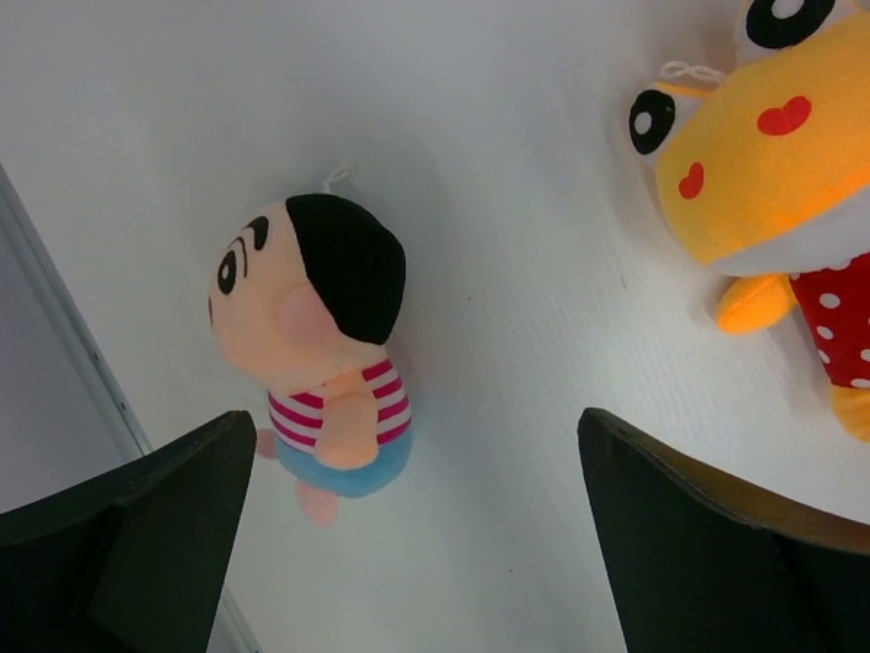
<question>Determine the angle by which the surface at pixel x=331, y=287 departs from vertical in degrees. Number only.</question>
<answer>28</answer>
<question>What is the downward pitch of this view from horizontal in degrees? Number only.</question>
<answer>73</answer>
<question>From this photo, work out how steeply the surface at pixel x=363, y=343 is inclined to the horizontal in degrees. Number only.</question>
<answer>70</answer>
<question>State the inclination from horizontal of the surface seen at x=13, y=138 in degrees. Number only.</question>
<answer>0</answer>
